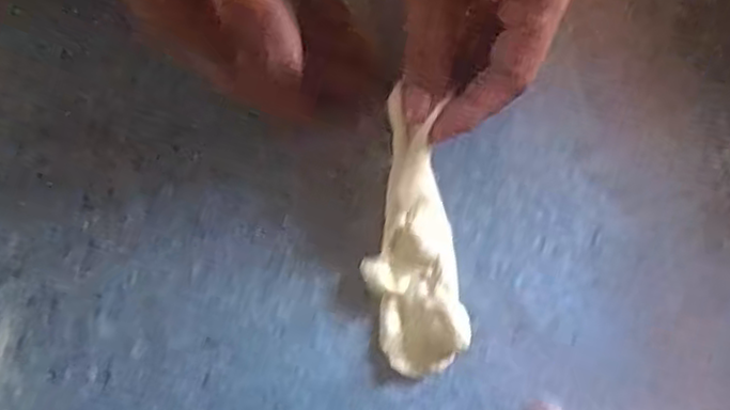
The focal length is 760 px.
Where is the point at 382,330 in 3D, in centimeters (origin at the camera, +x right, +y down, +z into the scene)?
(0.9, 5.9, 35.8)

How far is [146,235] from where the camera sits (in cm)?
38.7

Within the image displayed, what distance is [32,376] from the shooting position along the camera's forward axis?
0.37 metres

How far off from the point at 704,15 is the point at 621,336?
17.8 cm

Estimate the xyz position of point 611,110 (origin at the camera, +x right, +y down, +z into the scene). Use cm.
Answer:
(12.7, -4.8, 38.4)

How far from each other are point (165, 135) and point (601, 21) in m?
0.24

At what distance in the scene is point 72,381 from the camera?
0.37 m

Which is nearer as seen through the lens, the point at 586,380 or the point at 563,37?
the point at 586,380

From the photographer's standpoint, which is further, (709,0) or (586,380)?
(709,0)

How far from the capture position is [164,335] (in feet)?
1.22

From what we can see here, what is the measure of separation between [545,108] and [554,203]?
0.05 meters

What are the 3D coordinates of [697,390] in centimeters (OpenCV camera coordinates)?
(15.6, 8.7, 34.4)

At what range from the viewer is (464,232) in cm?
37.1

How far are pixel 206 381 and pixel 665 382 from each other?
0.22 meters

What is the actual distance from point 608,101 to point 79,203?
27.3cm

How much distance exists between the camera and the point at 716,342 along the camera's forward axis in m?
0.35

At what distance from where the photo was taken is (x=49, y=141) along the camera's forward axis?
403 millimetres

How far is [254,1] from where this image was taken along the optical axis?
1.085ft

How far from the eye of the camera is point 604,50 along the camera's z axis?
399mm

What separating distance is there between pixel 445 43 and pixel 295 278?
0.433ft

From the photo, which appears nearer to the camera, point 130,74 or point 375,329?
point 375,329
